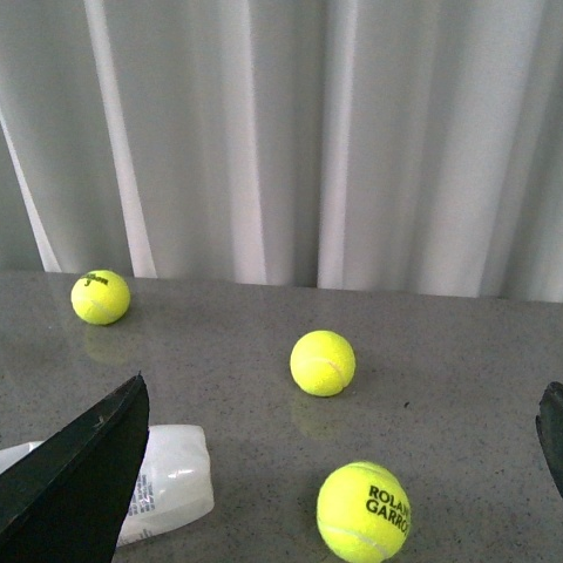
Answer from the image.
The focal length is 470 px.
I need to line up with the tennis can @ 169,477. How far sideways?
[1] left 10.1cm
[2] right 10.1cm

[1]

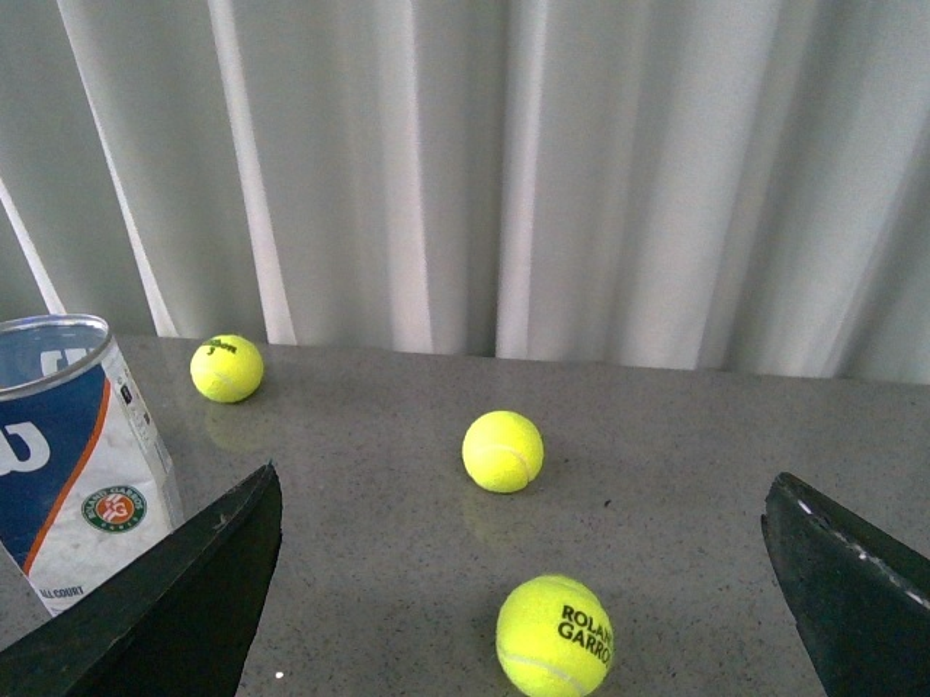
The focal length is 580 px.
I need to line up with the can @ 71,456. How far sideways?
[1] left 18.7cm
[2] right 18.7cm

[1]

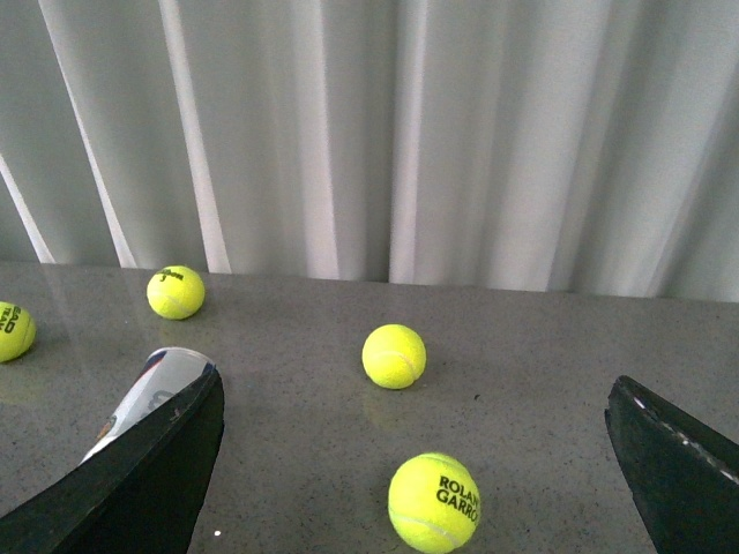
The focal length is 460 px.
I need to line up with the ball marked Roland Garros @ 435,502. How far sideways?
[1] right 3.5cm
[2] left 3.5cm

[1]

